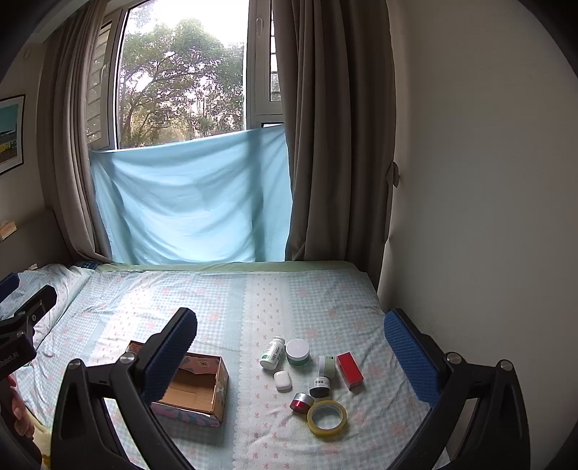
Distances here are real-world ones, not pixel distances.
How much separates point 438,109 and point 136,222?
163.7cm

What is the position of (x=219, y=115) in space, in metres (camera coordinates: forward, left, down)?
(0.963, 0.363, -0.685)

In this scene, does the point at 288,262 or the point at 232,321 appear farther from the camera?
the point at 288,262

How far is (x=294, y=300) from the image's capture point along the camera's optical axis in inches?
32.84

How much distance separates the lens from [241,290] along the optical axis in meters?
0.889

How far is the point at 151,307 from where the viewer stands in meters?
0.770

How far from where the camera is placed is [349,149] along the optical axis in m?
0.851

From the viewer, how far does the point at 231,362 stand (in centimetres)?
59.5

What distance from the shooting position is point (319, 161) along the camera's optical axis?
84.4 cm

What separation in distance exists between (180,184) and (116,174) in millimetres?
475

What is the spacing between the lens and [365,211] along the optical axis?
100.4cm

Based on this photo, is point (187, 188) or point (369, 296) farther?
point (187, 188)

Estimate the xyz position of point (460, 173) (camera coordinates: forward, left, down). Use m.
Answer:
(0.492, -0.514, -0.221)

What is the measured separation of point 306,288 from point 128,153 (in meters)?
1.233

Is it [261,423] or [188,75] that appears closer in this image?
[261,423]

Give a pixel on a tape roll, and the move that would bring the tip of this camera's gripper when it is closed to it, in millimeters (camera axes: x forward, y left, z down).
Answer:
(327, 418), offset (303, -94, 396)

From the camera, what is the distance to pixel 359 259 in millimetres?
1114

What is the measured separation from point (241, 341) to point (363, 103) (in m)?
1.020
